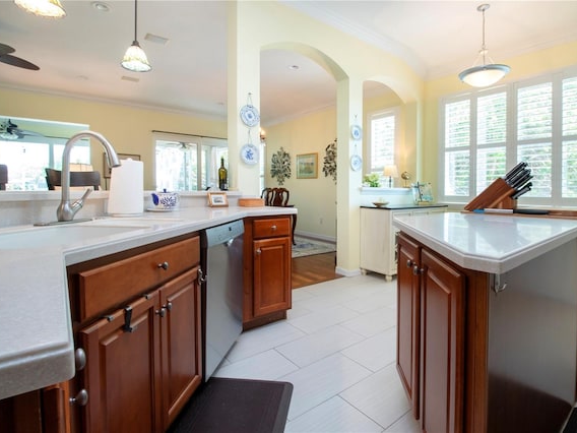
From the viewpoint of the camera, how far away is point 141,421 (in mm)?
1027

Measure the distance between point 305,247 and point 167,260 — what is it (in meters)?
4.50

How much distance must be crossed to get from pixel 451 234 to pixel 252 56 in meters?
2.33

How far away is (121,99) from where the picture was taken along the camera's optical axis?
6209 millimetres

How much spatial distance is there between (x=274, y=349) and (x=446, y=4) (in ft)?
11.5

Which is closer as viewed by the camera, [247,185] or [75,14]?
[247,185]

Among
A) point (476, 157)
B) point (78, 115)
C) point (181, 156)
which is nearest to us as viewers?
point (476, 157)

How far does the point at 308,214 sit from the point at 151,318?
228 inches

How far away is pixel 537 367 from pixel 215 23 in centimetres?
389

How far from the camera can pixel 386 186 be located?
463 centimetres

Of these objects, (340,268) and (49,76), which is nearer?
(340,268)

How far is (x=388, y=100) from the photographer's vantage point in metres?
5.26

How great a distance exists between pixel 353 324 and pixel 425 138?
11.5 ft

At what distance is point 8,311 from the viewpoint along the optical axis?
0.40 m

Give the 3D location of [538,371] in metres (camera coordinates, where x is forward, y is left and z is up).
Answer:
(1.04, -0.84, -0.52)

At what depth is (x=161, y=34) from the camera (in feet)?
12.0

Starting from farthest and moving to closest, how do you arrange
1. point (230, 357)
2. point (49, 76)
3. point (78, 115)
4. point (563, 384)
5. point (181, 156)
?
point (181, 156) > point (78, 115) > point (49, 76) > point (230, 357) > point (563, 384)

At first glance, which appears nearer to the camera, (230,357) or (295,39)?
(230,357)

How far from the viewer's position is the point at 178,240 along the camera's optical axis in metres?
1.32

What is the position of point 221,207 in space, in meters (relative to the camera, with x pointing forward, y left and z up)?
(2.43, 0.51, 0.07)

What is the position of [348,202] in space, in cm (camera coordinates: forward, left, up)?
(375, -72, 16)

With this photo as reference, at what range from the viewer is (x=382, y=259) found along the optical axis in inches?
140

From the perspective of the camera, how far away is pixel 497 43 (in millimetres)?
3814
